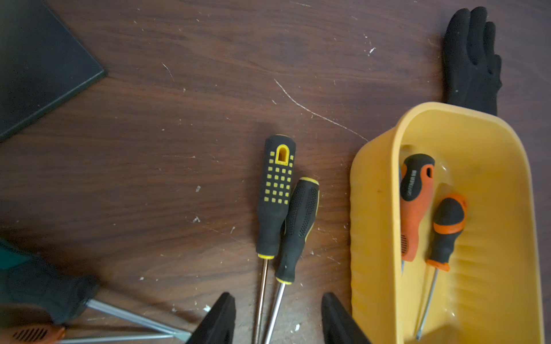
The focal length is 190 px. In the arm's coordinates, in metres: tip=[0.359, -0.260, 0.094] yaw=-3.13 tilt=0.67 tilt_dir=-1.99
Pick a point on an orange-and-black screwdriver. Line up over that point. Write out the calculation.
Orange-and-black screwdriver: pixel (417, 167)
Where the gripper would land: (248, 259)
Gap right in the picture ≈ 0.159 m
Gap up in the picture ≈ 0.078 m
Picture right, in the arm's axes = (cos(yaw), sin(yaw)) = (cos(-3.13), sin(-3.13)) = (-1.000, -0.012)
Picture up, in the arm's axes = (-sin(yaw), cos(yaw)) = (0.012, -1.000)
Move = gap right * picture right + gap up * picture up = 0.159 * (-1.000, -0.012) + 0.078 * (0.012, -1.000) = (-0.158, -0.080) m
New position = tip + move = (0.359, -0.260) + (-0.158, -0.080) = (0.201, -0.340) m
Length of the move = sqrt((-0.158)^2 + (-0.080)^2) = 0.177 m
Lined up before the move (within 0.02 m)? 0.177 >= 0.02, so no
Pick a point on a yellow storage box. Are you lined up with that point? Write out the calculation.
Yellow storage box: pixel (486, 299)
Where the gripper would land: (248, 259)
Gap right in the picture ≈ 0.242 m
Gap up in the picture ≈ -0.045 m
Picture right, in the arm's axes = (cos(yaw), sin(yaw)) = (cos(-3.13), sin(-3.13)) = (-1.000, -0.012)
Picture up, in the arm's axes = (-sin(yaw), cos(yaw)) = (0.012, -1.000)
Move = gap right * picture right + gap up * picture up = 0.242 * (-1.000, -0.012) + (-0.045) * (0.012, -1.000) = (-0.243, 0.042) m
New position = tip + move = (0.359, -0.260) + (-0.243, 0.042) = (0.116, -0.218) m
Length of the move = sqrt((-0.243)^2 + 0.042^2) = 0.247 m
Lined up (within 0.02 m)? 0.247 >= 0.02, so no
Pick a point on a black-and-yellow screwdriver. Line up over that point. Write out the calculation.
Black-and-yellow screwdriver: pixel (280, 147)
Where the gripper would land: (248, 259)
Gap right in the picture ≈ 0.018 m
Gap up in the picture ≈ 0.085 m
Picture right, in the arm's axes = (cos(yaw), sin(yaw)) = (cos(-3.13), sin(-3.13)) = (-1.000, -0.012)
Picture up, in the arm's axes = (-sin(yaw), cos(yaw)) = (0.012, -1.000)
Move = gap right * picture right + gap up * picture up = 0.018 * (-1.000, -0.012) + 0.085 * (0.012, -1.000) = (-0.017, -0.085) m
New position = tip + move = (0.359, -0.260) + (-0.017, -0.085) = (0.342, -0.345) m
Length of the move = sqrt((-0.017)^2 + (-0.085)^2) = 0.087 m
Lined up before the move (within 0.02 m)? 0.087 >= 0.02, so no
